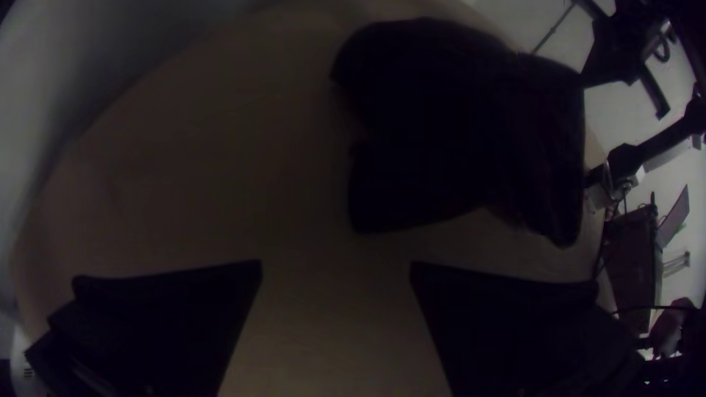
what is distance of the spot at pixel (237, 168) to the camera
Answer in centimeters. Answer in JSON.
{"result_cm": 24}

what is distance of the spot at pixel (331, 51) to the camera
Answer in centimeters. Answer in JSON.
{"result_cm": 31}

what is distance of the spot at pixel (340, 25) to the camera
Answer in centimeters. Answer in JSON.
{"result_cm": 34}

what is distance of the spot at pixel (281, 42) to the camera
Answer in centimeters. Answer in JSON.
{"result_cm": 31}

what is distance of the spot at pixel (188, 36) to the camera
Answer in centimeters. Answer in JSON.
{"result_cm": 30}

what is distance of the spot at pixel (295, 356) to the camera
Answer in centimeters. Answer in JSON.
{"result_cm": 20}

